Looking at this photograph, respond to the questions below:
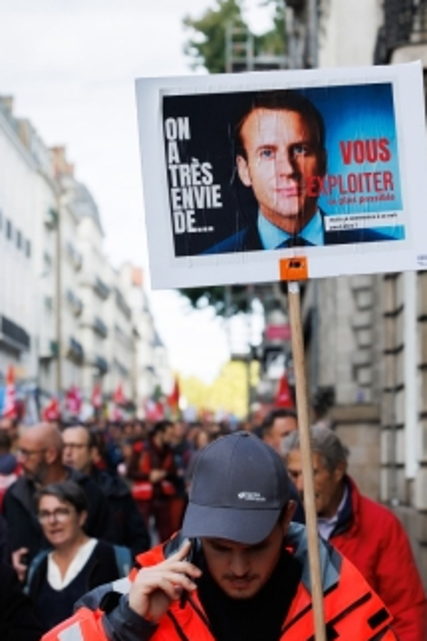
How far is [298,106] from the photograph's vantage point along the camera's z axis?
184 inches

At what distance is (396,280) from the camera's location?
24343 millimetres

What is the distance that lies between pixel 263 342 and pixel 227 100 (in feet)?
199

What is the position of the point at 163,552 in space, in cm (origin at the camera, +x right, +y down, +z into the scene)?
(-10, 48, 433)

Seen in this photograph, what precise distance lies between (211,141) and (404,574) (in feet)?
9.83

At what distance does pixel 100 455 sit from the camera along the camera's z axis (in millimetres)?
15374

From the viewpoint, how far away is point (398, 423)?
951 inches

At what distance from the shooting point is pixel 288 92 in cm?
465

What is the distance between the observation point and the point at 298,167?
465 centimetres

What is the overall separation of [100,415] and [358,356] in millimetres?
38324

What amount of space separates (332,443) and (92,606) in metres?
3.20

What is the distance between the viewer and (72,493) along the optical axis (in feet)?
28.0

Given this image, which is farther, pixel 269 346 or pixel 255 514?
pixel 269 346

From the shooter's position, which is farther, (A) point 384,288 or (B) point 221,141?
(A) point 384,288

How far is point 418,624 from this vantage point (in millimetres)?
7149

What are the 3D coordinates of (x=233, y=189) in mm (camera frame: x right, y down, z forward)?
(44, -291, 4641)

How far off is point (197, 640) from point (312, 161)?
1.16m

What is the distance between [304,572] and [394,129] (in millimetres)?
1039

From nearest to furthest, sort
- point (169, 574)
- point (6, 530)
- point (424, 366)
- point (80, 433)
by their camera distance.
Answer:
point (169, 574)
point (6, 530)
point (80, 433)
point (424, 366)

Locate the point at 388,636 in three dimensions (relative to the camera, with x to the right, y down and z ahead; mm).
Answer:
(362, 653, 4307)

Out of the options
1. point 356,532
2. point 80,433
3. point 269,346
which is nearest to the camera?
point 356,532

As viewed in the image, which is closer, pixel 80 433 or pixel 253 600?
pixel 253 600

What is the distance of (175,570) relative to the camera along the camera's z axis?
159 inches
